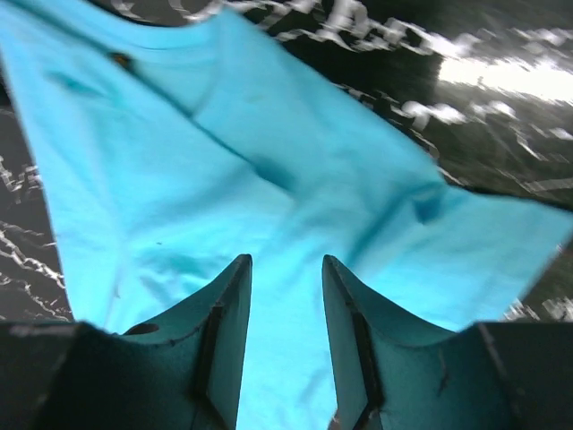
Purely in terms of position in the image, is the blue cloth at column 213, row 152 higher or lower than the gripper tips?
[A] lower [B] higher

B

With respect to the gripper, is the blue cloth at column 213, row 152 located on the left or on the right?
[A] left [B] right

A

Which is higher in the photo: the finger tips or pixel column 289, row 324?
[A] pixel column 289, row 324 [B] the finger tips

B

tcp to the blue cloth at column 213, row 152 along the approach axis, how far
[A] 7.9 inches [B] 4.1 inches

B

